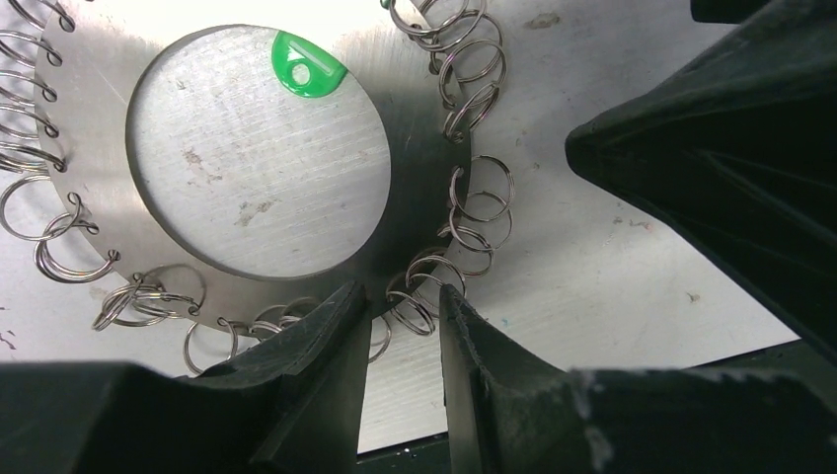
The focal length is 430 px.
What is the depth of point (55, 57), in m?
0.130
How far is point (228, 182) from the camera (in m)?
0.148
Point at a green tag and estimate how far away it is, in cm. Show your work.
Pixel: (297, 51)
Edge pixels: (273, 49), (335, 88)
Apparent size = sqrt((335 - 273)^2 + (88 - 49)^2) = 73 px
Actual size: about 2.2 cm
Depth = focal length * actual size / apparent size = 430 * 2.2 / 73 = 13.0 cm
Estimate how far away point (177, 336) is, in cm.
17.4
